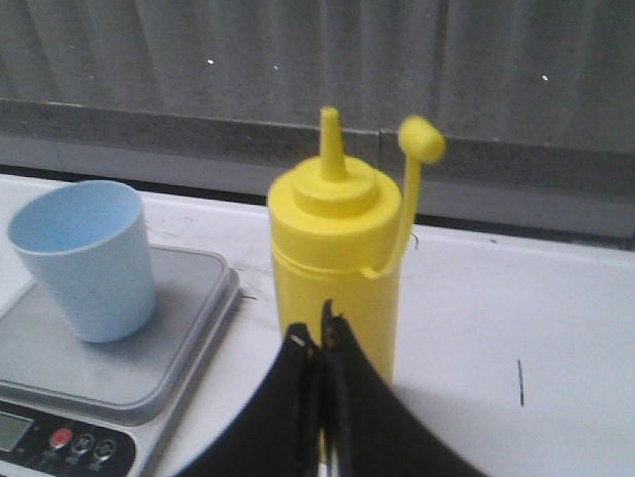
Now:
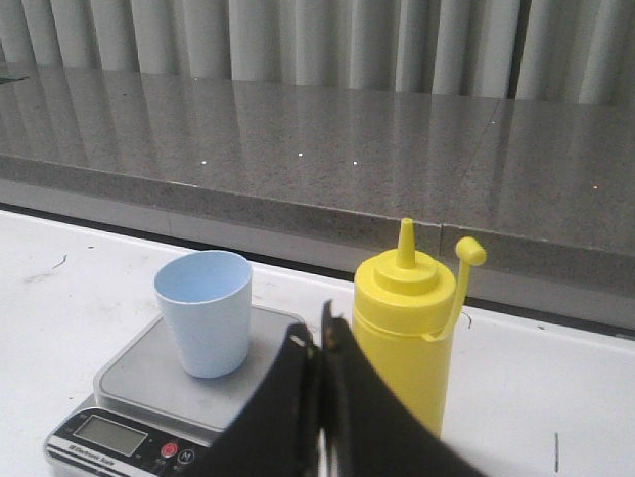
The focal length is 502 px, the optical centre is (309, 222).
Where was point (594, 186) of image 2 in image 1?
[544, 77]
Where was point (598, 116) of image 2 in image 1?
[539, 3]
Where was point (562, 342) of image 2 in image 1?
[516, 252]
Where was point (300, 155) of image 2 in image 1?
[210, 62]
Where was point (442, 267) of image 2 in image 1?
[381, 177]
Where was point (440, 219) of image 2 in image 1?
[377, 125]
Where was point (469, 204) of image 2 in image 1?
[409, 105]
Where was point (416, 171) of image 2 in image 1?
[347, 73]
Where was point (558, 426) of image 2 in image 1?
[521, 351]
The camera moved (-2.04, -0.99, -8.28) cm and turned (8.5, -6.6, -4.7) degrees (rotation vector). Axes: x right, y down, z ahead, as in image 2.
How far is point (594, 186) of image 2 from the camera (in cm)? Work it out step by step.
In image 1: (544, 77)
Lens distortion: small
With the camera's turn undone = (544, 77) rotated by (-8.5, 6.6, 4.7) degrees = (619, 171)
Parallax in x = 619 − 594 = 25 px
Pixels from centre = 619 − 309 = 310 px
Depth = (focal length × move right − pixels from centre × move ahead) ÷ parallax = (502 × (-2.04) − 310 × (-8.28)) ÷ 25 = (-1024.08 − (-2566.8)) ÷ 25 = 1542.72 ÷ 25 = 61.7 cm
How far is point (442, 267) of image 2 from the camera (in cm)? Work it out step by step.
In image 1: (381, 177)
Lens distortion: small
With the camera's turn undone = (381, 177) rotated by (-8.5, 6.6, 4.7) degrees = (442, 260)
Parallax in y = 260 − 267 = -7 px, too small to triangulate
Depth by eye ≈ 31.0 cm
